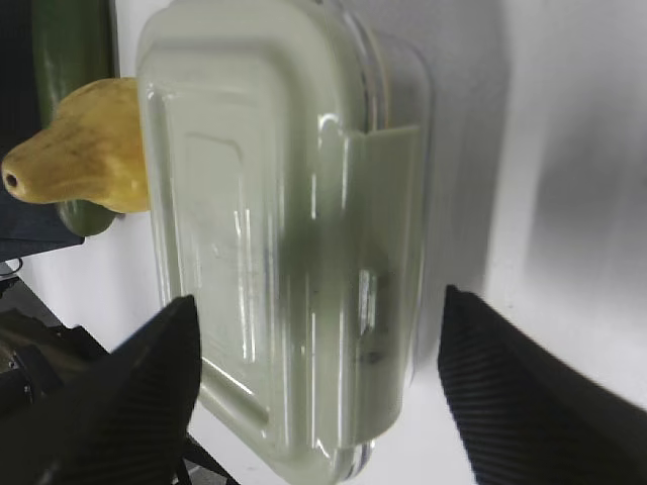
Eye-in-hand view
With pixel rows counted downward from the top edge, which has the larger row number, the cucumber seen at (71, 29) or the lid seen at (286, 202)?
the lid

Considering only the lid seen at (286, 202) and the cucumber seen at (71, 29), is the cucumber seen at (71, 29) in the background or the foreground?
the background

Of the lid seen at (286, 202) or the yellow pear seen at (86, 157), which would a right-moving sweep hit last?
the lid

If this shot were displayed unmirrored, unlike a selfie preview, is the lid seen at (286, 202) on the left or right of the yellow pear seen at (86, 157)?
right

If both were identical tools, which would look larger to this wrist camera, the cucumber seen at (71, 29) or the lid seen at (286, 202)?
the lid

